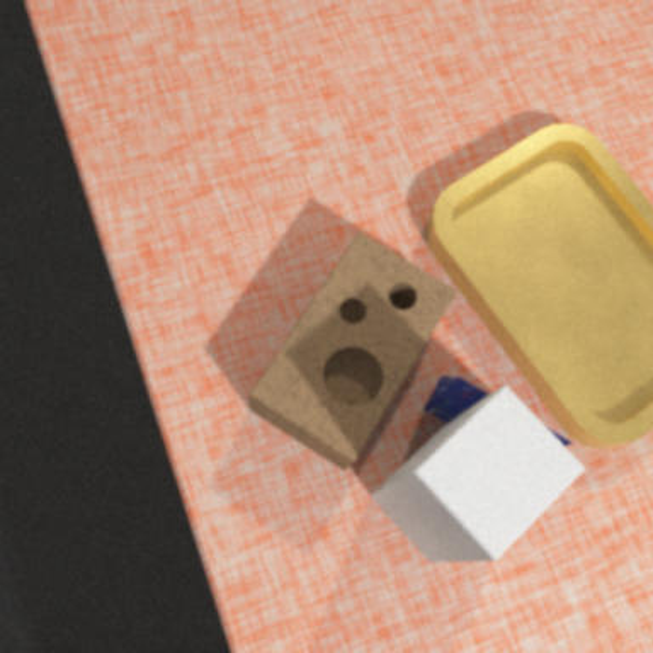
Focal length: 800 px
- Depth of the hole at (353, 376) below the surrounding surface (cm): 1 centimeter
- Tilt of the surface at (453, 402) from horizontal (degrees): 90 deg
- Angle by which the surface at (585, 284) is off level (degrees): 0 deg
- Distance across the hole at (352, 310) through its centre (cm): 1 centimeter
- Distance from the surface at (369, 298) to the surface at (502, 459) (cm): 10 centimeters
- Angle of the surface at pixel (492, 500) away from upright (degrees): 90 deg
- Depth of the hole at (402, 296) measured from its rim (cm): 2 centimeters
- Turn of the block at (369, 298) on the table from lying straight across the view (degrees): 58 deg
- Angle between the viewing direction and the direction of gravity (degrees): 17 deg
